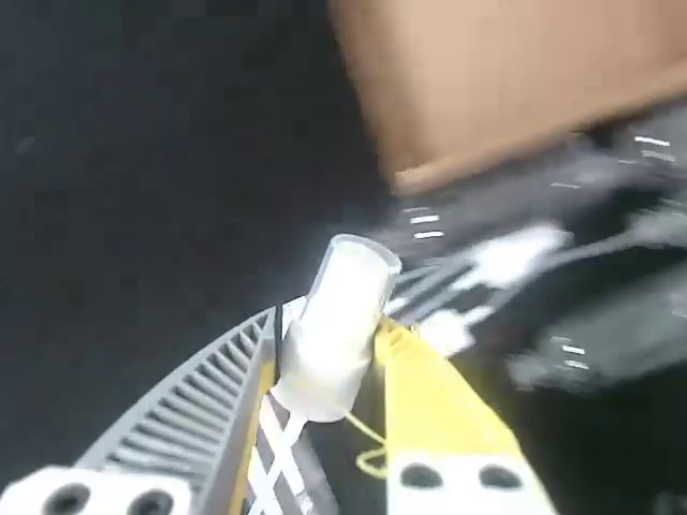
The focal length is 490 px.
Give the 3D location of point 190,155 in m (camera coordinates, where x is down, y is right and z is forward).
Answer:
(-0.059, -0.086, 0.299)

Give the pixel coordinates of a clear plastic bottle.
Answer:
(346,295)

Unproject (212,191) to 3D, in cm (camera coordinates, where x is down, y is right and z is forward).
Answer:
(-3.7, -7.3, 29.6)

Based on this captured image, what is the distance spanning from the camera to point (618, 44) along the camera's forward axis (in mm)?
268

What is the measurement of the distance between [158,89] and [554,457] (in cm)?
31.5

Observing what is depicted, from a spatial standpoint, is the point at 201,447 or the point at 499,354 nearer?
the point at 201,447

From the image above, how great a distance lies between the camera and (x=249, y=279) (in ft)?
0.958

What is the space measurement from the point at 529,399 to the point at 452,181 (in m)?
0.127

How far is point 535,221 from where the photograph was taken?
27.0cm

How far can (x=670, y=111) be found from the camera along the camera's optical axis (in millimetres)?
255

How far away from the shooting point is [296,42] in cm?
29.1

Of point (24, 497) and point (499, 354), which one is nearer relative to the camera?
point (24, 497)

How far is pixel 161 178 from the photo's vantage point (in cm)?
30.2

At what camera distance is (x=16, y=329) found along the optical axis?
31.4 cm

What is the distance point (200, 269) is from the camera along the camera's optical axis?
0.296 m

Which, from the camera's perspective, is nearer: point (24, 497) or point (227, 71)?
point (24, 497)

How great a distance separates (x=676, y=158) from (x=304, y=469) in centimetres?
26.7

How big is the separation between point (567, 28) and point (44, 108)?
12.59 inches
